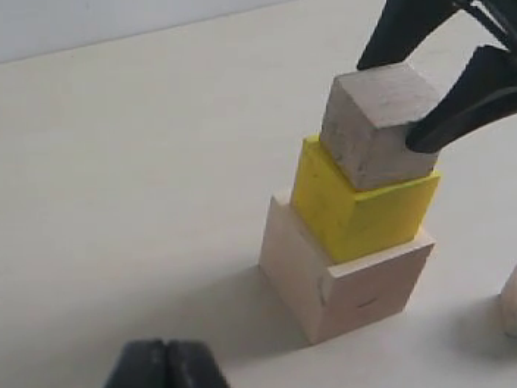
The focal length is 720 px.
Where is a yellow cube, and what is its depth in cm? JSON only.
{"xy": [354, 224], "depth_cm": 43.2}
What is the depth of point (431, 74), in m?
0.726
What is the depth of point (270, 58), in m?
0.740
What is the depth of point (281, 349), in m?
0.507
